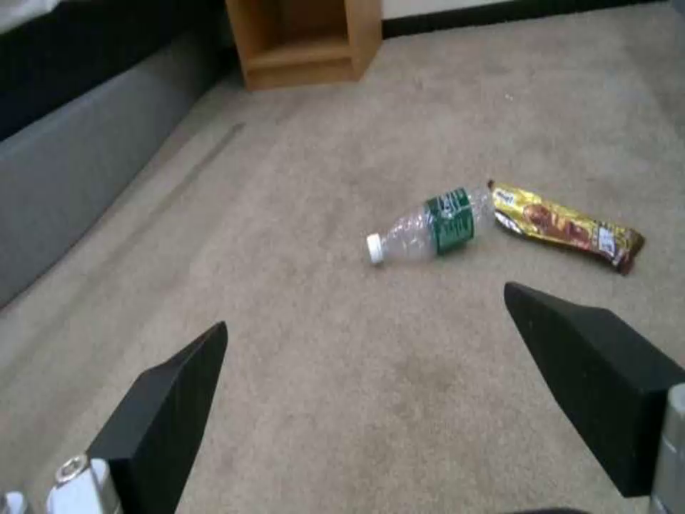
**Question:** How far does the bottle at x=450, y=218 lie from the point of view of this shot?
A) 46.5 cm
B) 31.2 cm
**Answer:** A)

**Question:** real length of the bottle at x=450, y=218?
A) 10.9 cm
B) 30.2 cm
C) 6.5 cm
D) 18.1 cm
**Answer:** D)

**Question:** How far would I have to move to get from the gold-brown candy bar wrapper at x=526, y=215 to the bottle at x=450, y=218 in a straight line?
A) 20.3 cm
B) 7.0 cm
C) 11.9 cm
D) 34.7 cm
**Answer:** C)

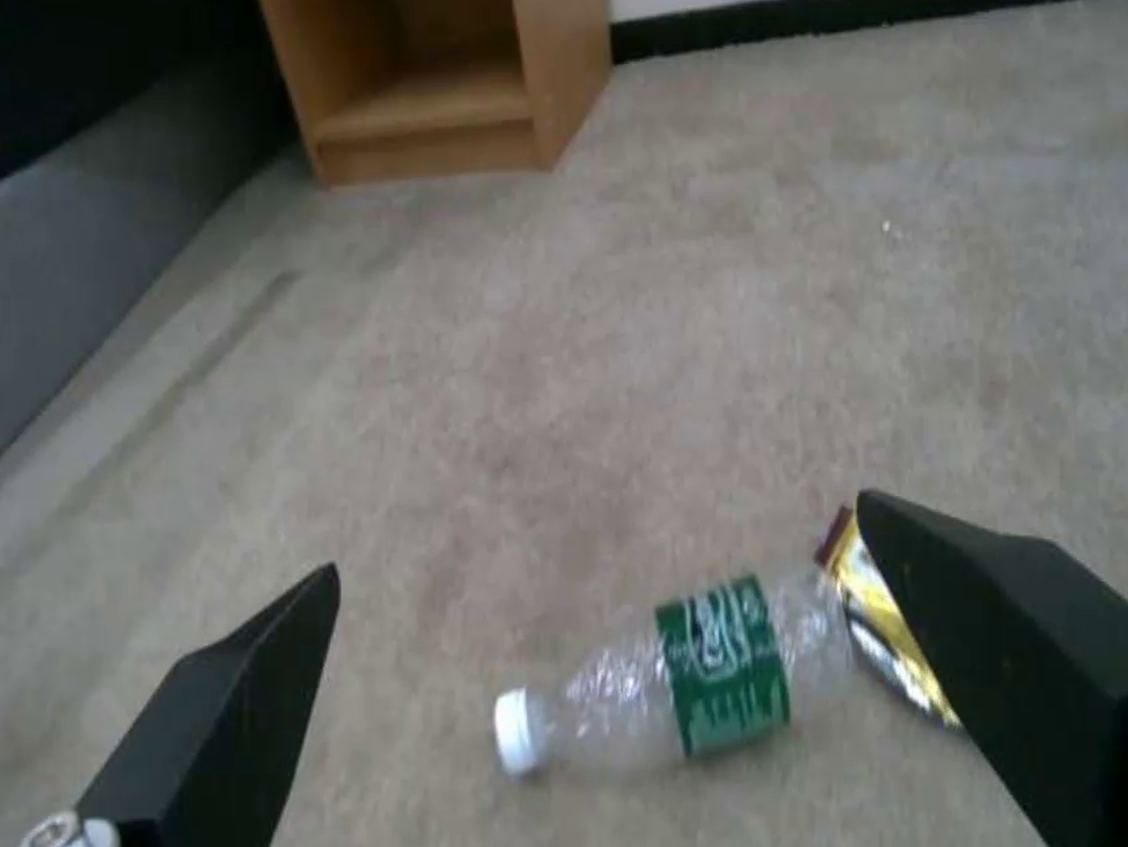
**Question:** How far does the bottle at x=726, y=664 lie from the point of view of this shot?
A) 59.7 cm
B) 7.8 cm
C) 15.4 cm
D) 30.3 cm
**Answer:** D)

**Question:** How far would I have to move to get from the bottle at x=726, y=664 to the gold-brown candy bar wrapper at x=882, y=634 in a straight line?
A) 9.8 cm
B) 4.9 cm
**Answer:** A)

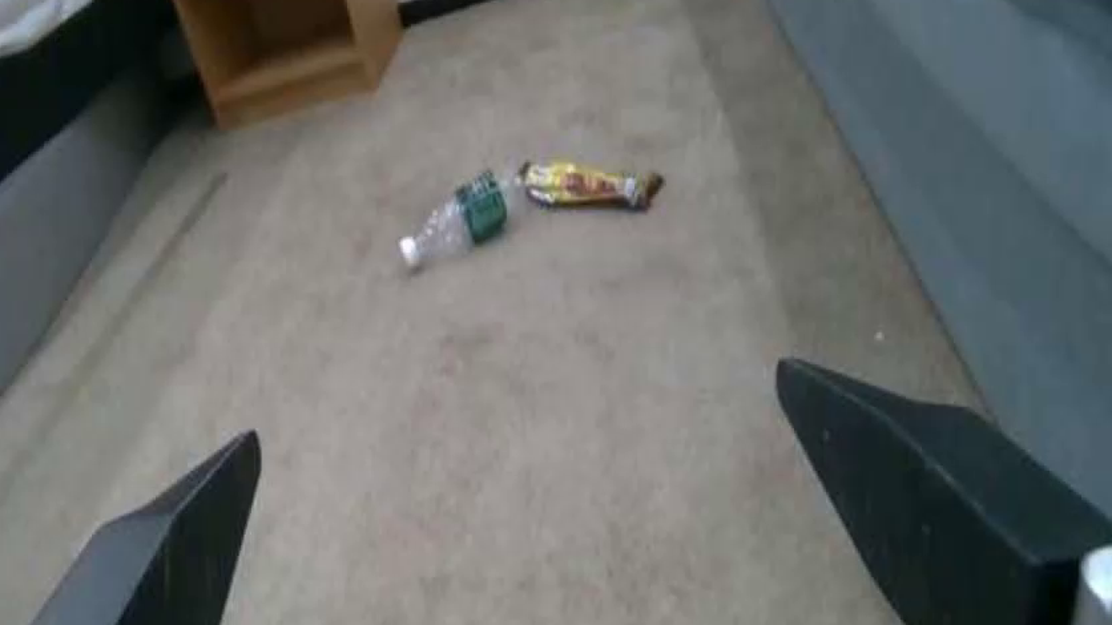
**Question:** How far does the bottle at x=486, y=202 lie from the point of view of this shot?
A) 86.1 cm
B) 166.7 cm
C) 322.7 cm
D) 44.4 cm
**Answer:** A)

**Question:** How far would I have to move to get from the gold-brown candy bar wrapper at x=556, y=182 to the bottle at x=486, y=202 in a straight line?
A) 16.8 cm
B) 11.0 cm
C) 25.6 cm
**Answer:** B)

